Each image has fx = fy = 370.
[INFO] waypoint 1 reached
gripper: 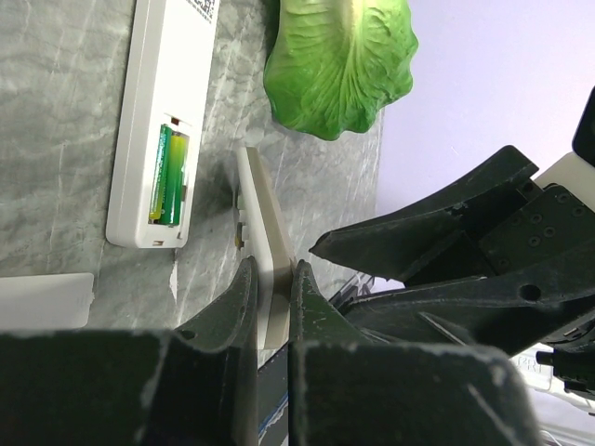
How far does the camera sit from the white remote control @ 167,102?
I'd say 0.163 m.
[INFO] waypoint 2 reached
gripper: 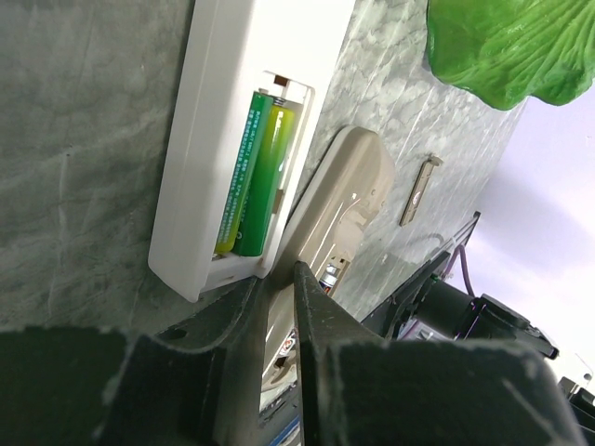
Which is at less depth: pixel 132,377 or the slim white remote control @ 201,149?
Pixel 132,377, by the look of it.
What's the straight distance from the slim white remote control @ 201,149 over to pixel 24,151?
0.034 m
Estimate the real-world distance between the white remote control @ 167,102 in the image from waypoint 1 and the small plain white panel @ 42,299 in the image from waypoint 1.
Around 0.096 m.
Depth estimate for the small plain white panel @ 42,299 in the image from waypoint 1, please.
Around 0.140 m.
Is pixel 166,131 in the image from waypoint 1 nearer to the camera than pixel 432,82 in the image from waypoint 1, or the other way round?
Pixel 166,131 in the image from waypoint 1 is closer.
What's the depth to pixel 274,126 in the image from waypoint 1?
The depth is 0.302 m.
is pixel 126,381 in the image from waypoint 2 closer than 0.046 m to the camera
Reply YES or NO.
YES
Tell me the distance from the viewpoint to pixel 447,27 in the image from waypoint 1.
Pixel 447,27 in the image from waypoint 1 sits about 0.699 m away.
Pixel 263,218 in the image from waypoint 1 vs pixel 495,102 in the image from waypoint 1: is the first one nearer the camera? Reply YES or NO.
YES
